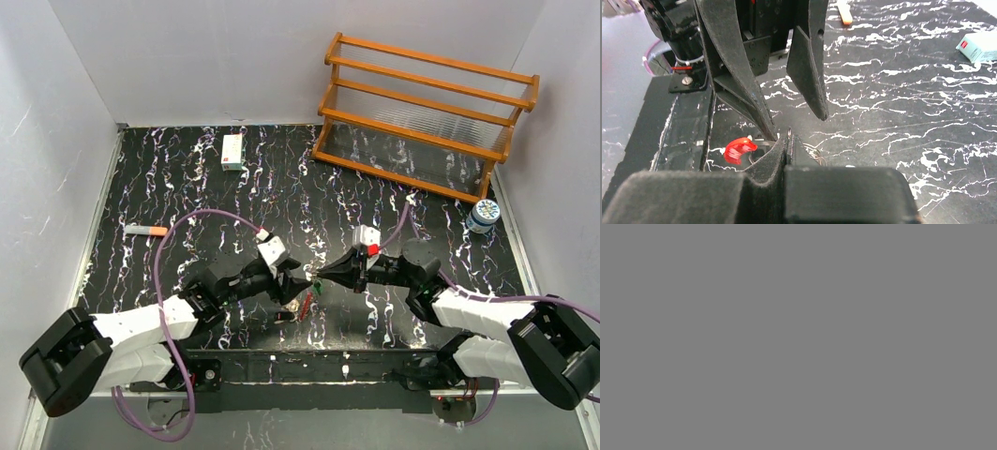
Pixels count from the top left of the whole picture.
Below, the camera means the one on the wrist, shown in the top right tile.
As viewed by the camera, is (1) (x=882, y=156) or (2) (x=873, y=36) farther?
(2) (x=873, y=36)

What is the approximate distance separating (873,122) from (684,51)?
1.219ft

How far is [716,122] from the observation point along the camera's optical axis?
1.103 feet

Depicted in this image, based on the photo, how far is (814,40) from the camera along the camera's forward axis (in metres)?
0.173

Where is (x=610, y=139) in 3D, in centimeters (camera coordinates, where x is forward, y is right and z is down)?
(31.8, -30.2, 4.1)

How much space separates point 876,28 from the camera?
501mm

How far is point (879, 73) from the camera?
15.78 inches

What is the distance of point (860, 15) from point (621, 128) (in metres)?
0.584

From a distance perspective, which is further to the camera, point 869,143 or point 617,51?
point 617,51

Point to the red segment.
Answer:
(739, 149)

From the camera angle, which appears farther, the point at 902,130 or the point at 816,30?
the point at 902,130

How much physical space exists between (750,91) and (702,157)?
0.653 feet

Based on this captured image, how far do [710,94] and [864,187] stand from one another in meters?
0.390

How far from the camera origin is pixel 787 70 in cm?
22.0

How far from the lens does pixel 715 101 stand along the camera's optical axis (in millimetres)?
363

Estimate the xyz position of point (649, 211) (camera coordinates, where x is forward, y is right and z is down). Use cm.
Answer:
(2.9, -2.2, 1.4)

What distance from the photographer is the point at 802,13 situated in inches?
6.55

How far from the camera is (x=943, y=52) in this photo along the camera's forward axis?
439mm
